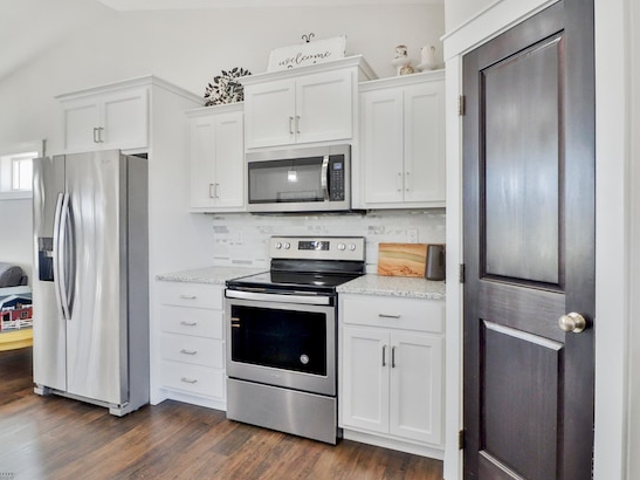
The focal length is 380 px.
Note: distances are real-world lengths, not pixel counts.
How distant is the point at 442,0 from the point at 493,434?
2.60 meters

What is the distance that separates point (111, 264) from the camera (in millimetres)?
2494

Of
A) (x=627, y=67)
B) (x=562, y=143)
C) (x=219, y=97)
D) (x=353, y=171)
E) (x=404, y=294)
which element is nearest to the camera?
(x=627, y=67)

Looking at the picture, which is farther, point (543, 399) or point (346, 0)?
point (346, 0)

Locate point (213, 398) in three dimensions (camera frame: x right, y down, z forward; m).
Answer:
(-0.73, 1.08, 2.59)

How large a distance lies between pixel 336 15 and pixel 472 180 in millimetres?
1957

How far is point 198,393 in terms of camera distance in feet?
8.61

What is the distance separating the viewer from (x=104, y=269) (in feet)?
8.24

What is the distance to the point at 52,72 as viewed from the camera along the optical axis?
13.6 ft

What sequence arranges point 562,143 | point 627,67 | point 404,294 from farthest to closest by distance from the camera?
point 404,294 → point 562,143 → point 627,67

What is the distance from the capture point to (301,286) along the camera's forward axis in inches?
88.0

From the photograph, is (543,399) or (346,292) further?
(346,292)

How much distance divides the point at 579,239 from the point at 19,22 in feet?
15.8

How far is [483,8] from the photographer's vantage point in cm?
157

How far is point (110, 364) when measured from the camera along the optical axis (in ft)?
8.25

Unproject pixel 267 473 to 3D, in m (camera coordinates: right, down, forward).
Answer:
(-0.27, 1.18, 1.92)

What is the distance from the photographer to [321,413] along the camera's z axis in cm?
219

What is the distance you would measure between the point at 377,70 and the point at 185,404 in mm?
2777

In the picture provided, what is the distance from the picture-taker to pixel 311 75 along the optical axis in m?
2.51

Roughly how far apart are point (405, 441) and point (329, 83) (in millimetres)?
2203

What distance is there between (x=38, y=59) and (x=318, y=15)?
337 cm

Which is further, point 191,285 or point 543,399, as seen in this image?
point 191,285

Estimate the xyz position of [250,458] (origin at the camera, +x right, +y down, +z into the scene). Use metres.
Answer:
(-0.37, 1.18, 2.06)
